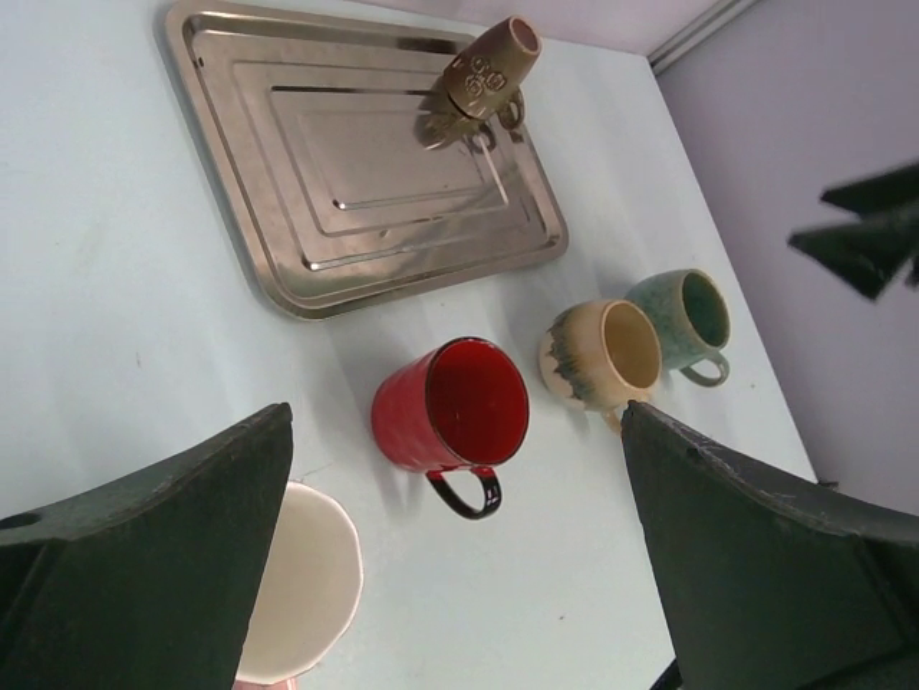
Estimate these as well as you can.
Suppose I rotate this shot 90° counterclockwise to make it portrait. Will the red mug @ <451, 413> sit higher or lower in the frame than the tan mug @ <600, 345>?
A: lower
B: higher
Answer: A
Looking from the camera, where would a wedge on the red mug @ <451, 413> stop it from drifting sideways into the tan mug @ <600, 345>, left or right?
A: left
B: right
Answer: B
